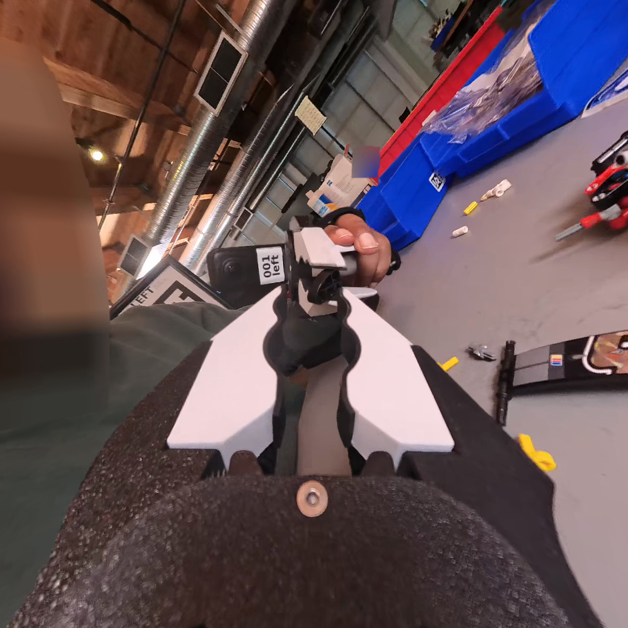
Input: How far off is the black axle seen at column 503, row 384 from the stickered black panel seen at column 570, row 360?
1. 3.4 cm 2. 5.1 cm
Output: 1
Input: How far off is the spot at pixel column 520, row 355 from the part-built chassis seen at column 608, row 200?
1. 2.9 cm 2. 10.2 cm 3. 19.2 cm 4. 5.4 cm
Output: 2
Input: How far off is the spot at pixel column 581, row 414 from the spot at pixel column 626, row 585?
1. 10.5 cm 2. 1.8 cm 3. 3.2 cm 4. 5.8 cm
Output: 4
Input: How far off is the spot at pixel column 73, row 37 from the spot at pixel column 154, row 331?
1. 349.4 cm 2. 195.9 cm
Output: 1
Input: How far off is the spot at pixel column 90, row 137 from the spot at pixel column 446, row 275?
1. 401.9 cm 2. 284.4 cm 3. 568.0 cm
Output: 1
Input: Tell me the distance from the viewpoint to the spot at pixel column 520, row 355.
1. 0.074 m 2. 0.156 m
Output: 2
